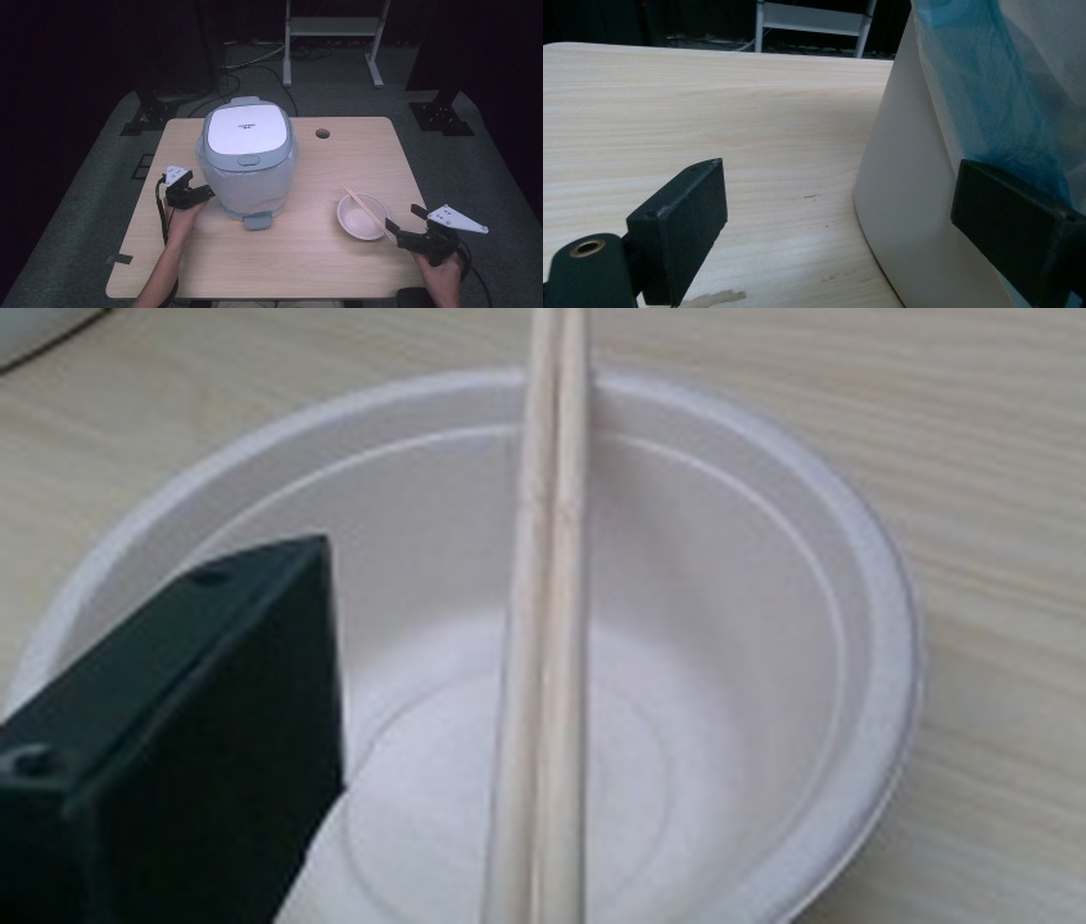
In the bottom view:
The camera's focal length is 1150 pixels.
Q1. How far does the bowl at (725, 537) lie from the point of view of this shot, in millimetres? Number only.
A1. 203

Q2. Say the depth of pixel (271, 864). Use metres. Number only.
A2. 0.089

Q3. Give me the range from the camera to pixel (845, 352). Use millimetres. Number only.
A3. 287

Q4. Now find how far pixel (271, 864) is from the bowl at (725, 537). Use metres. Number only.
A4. 0.130

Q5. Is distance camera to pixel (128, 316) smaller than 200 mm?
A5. nope

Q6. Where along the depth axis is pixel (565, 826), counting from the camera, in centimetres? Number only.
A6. 14.2

